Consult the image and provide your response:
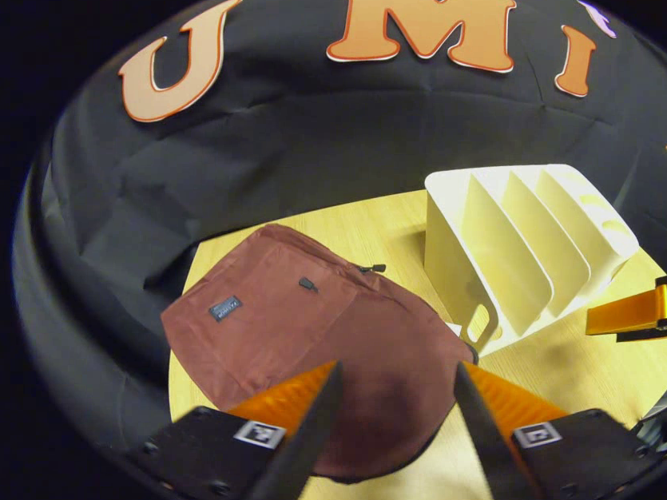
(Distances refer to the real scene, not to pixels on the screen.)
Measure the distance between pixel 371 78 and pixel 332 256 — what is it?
14.66 inches

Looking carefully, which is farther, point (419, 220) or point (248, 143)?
point (419, 220)

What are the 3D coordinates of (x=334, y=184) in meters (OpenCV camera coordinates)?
(-0.003, -0.171, 0.578)

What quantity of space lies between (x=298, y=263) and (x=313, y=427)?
0.331 m

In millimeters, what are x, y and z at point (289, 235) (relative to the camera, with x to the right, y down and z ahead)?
(-75, -28, 425)

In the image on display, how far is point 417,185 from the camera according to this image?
2.004 ft

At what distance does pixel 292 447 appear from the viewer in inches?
2.40

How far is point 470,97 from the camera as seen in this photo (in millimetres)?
391

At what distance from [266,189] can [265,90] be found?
253 mm

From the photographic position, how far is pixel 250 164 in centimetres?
49.2

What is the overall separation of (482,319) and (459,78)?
1.691ft

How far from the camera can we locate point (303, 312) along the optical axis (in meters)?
0.360

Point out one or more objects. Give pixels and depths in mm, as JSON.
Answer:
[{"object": "maroon schoolbag", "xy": [297, 327], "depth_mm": 348}, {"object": "wooden table", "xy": [569, 374], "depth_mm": 231}, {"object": "black cloth wall", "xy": [330, 135], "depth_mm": 467}, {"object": "cream bookshelf", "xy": [522, 248], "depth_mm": 268}]

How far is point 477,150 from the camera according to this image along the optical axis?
0.517 metres

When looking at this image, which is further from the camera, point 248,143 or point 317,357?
point 248,143

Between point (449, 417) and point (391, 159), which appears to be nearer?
point (449, 417)

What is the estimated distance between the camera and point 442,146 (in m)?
0.508

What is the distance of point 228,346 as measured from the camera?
12.75 inches
